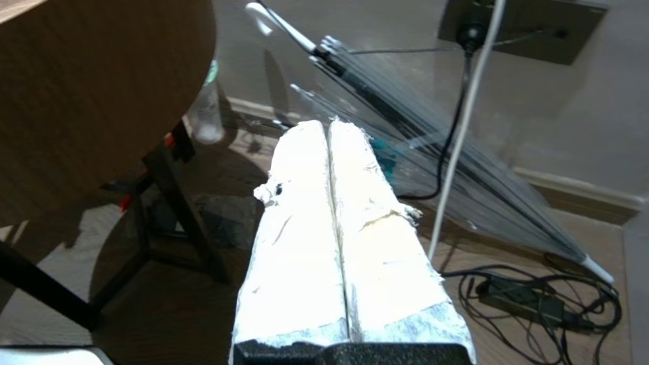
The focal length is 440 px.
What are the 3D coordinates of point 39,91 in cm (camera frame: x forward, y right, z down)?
(24.6, -17.1, -5.4)

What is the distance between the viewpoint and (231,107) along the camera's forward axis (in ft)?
2.991

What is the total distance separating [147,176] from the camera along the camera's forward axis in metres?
0.835

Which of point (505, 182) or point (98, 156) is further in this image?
point (505, 182)

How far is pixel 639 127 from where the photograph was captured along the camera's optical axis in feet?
2.169

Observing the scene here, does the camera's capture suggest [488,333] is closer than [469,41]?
No

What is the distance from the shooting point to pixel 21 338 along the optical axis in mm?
702

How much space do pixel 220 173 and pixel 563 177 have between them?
2.094ft

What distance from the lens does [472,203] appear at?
0.711 meters

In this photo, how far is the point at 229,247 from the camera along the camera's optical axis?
2.637 ft

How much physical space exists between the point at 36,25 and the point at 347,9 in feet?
1.553

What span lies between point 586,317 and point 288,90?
636mm

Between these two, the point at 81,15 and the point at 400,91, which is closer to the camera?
the point at 81,15

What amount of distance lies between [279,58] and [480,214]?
0.420m

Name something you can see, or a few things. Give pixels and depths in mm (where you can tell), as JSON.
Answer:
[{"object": "wall socket", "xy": [519, 17], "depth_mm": 554}, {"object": "clear folded umbrella", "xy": [428, 152]}, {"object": "white cable", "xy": [476, 85]}]

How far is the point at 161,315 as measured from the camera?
0.716 metres

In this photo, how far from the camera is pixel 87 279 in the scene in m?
0.764

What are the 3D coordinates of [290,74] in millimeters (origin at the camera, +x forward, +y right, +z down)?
(774, -61, -193)
